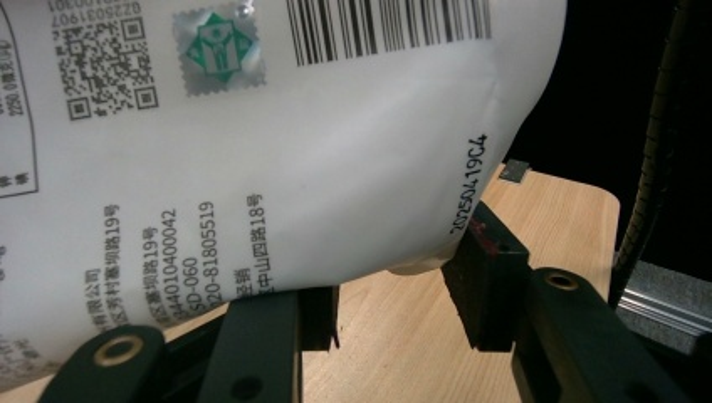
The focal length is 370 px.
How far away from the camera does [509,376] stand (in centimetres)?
19.2

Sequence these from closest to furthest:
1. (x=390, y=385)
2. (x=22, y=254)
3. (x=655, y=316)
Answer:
(x=22, y=254) < (x=390, y=385) < (x=655, y=316)

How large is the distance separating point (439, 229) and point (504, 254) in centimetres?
1.4

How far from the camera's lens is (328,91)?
56 mm

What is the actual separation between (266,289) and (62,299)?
2.8 centimetres

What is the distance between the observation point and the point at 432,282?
24.8 centimetres

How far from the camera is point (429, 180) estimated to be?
5.9 centimetres

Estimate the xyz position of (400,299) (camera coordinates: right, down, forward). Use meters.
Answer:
(0.029, 0.063, 0.236)

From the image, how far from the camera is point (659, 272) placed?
1117mm

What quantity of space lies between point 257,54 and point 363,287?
20.7cm

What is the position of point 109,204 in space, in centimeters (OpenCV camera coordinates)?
(-3.7, 0.0, 5.4)

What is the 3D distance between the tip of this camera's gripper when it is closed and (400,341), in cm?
12.2

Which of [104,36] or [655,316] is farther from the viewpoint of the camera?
[655,316]

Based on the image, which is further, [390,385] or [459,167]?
[390,385]

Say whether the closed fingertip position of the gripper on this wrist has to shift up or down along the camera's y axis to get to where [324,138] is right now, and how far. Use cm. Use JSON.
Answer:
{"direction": "up", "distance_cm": 1.7}

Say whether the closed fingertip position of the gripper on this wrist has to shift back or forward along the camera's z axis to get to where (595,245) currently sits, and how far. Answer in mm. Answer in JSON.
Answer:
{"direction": "forward", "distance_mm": 164}

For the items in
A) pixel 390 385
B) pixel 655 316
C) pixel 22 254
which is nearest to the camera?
pixel 22 254

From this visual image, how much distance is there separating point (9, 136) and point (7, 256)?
0.056ft

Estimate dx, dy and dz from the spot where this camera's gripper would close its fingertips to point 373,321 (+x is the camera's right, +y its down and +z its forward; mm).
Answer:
(1, 65, 109)

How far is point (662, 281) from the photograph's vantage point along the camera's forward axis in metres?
1.092

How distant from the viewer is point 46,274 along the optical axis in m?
0.051

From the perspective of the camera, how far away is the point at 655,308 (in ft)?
3.373

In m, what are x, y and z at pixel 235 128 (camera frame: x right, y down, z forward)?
(-0.018, -0.011, 0.055)

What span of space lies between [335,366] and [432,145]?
0.173 metres

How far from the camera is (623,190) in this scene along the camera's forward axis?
2.835 feet

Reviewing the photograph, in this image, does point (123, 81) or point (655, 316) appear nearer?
point (123, 81)

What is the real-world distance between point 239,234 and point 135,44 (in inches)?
1.25
